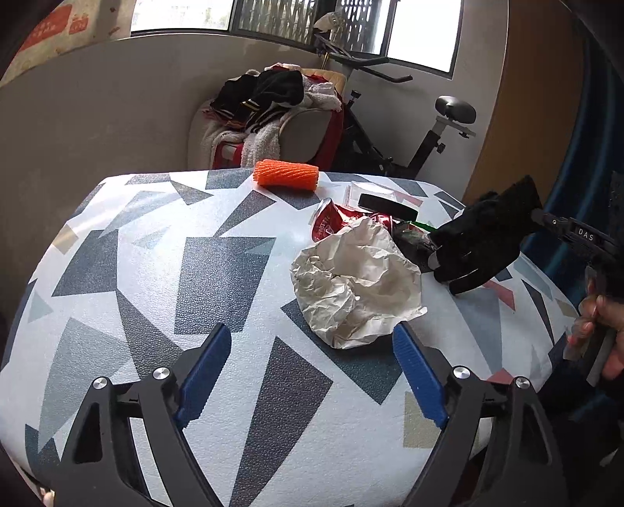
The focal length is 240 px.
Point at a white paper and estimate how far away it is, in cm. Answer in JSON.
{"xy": [354, 282], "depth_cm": 21.9}
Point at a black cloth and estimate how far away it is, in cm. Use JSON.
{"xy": [477, 243], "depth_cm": 23.7}
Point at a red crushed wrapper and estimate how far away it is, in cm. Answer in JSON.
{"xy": [332, 217], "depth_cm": 27.9}
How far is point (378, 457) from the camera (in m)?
0.125
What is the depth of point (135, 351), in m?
0.156
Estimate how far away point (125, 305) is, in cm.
18.7
